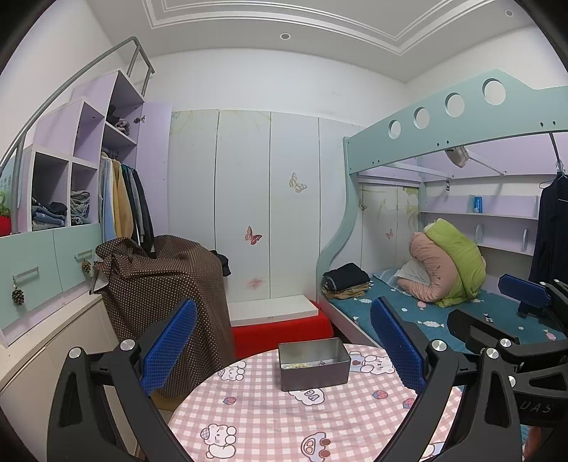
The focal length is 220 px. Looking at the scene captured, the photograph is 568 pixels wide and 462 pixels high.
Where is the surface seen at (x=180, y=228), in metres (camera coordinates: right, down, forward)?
(-0.759, -0.067, 1.454)

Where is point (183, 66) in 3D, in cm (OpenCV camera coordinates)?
(-85.8, -143.9, 127.6)

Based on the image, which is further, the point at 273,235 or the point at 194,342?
the point at 273,235

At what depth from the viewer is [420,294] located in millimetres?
1312

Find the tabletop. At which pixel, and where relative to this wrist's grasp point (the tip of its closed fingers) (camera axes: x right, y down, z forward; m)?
(269, 412), offset (-0.030, 0.290, 0.184)

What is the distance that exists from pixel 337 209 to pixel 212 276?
1136 millimetres

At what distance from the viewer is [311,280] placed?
5.724 ft

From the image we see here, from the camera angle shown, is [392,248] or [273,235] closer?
[273,235]

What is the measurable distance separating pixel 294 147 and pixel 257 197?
487 mm

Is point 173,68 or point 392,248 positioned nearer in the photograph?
point 173,68

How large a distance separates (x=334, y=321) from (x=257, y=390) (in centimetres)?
117.9

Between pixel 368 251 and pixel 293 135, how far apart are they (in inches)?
45.48

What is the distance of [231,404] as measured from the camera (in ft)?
1.085

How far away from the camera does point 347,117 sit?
1694 mm

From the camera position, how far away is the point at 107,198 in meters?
0.809

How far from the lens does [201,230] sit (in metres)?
1.498

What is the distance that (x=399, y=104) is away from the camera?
1.835 metres

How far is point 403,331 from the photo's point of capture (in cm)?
7.8
